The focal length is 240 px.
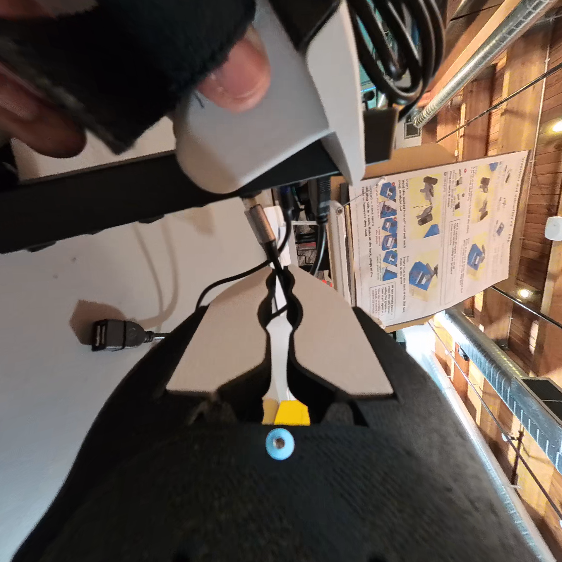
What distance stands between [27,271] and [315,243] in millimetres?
4150

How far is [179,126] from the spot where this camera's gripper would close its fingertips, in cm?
9.1

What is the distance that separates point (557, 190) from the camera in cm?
295.9

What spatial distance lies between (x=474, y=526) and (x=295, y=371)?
0.045 m

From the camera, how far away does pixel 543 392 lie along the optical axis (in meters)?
2.429

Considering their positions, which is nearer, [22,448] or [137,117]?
[137,117]

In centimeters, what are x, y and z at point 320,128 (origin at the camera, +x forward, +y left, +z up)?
(7.6, -1.3, 4.9)

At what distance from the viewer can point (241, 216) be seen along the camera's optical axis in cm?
35.2

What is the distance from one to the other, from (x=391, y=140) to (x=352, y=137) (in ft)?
0.104

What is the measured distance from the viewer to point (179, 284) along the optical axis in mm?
214

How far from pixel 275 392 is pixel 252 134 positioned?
17.55 inches

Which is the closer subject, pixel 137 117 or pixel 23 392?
pixel 137 117

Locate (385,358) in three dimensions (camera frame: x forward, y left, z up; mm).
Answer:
(75, -33, -25)

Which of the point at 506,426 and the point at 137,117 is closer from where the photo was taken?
the point at 137,117

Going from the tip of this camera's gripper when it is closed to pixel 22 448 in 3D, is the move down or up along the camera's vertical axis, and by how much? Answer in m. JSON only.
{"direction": "down", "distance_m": 0.083}

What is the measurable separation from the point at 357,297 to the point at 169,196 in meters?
0.400

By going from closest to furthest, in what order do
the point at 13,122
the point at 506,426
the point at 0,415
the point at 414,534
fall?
the point at 414,534, the point at 13,122, the point at 0,415, the point at 506,426

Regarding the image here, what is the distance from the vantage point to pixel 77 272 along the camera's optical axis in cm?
13.4

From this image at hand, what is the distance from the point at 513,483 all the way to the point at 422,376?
21.460 ft

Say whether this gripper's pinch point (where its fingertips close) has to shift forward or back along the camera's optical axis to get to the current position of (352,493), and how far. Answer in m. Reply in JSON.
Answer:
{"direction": "back", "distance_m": 0.102}

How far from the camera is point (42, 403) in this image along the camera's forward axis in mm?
114

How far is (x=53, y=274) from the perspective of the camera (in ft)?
0.403

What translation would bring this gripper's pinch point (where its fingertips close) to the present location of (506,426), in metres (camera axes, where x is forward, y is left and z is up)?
(4.057, -4.020, -2.592)

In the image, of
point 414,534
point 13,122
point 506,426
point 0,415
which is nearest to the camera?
point 414,534

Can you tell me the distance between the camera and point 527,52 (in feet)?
9.738

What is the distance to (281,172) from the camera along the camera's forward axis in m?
0.097

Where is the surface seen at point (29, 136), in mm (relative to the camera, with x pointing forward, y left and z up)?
(70, 75, 43)
